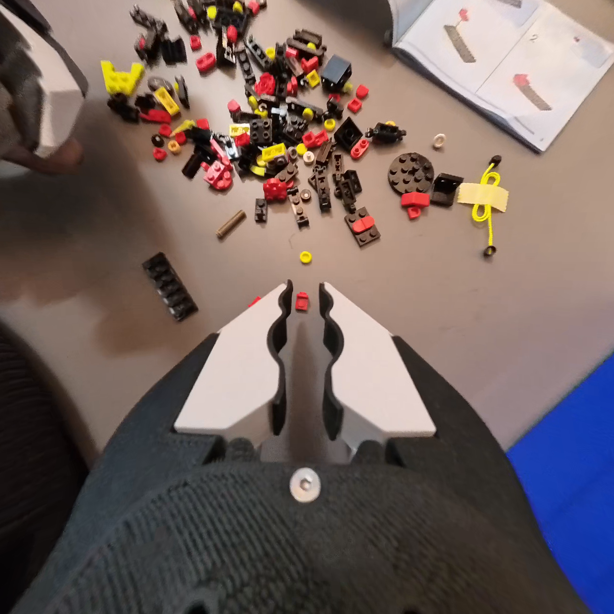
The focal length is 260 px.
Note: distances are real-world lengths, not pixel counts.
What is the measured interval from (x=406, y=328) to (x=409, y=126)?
0.148m

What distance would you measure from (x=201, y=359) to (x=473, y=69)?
27.0cm

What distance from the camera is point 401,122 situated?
19.0 centimetres

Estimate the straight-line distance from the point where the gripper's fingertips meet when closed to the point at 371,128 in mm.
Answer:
122

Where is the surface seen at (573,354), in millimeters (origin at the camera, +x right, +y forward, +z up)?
(175, 169, -31)

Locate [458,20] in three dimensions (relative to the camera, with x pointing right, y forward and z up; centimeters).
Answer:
(11.3, 19.2, 21.4)

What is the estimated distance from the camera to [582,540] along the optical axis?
0.099m

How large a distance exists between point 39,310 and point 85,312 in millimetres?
33

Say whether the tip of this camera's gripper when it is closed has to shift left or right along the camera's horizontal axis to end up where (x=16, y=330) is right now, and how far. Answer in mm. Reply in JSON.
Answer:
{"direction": "left", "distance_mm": 201}

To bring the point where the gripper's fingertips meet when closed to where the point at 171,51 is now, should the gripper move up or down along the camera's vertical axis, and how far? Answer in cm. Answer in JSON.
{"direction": "up", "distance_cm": 17.8}

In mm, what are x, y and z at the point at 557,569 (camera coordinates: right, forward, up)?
(42, 43, -44)

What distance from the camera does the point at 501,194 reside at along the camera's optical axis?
0.590 feet

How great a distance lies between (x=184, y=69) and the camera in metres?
0.197

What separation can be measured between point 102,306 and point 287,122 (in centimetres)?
18.7

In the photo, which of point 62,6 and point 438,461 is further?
point 62,6

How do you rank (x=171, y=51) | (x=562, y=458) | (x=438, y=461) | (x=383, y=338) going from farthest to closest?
(x=171, y=51), (x=562, y=458), (x=383, y=338), (x=438, y=461)

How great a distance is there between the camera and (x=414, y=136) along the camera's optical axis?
189mm

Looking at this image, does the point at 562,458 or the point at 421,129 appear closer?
the point at 562,458

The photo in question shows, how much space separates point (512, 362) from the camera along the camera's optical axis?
17.0 cm

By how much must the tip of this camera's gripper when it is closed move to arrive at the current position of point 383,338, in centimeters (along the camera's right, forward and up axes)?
(2.8, -6.0, -2.6)

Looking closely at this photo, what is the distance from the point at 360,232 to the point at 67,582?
18.3 cm

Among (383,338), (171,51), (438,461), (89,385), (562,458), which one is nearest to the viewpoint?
(438,461)

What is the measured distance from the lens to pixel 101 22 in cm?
20.2

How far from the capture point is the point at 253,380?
0.251ft

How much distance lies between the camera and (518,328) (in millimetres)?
172

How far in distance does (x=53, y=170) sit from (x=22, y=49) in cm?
7.0

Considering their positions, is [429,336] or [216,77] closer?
[429,336]
